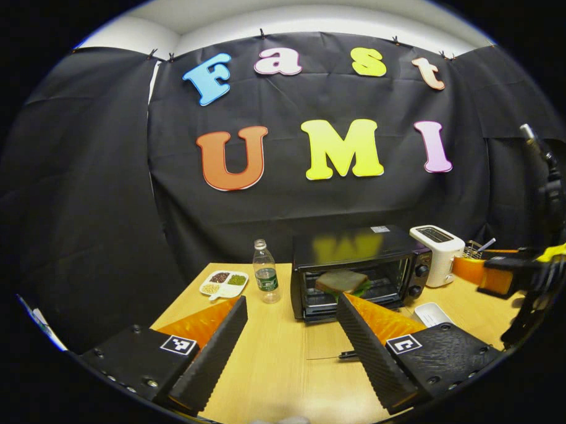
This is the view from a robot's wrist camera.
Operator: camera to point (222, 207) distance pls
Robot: ~80.8cm
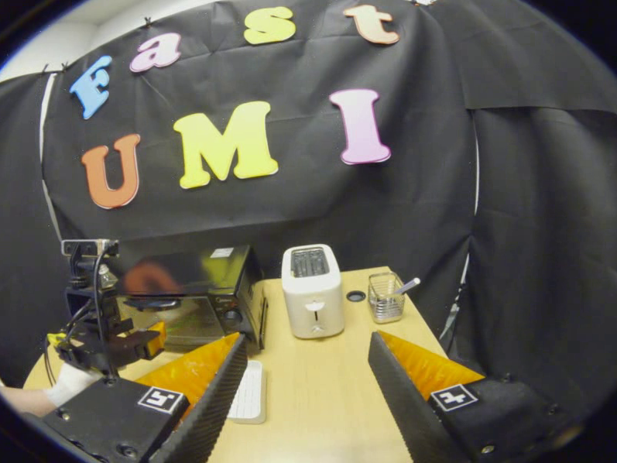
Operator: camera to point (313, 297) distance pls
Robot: ~48.0cm
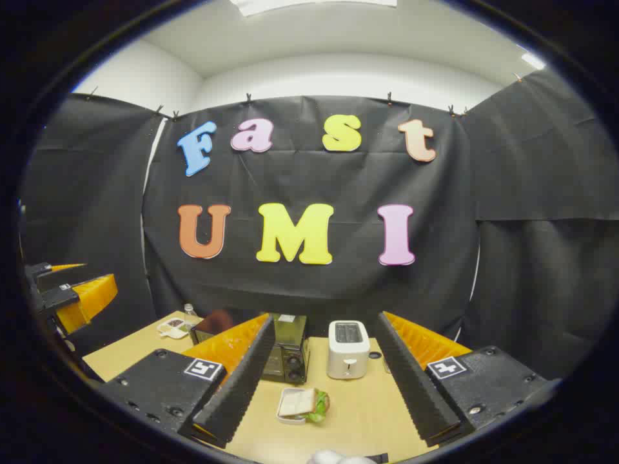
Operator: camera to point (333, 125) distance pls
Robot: ~94.2cm
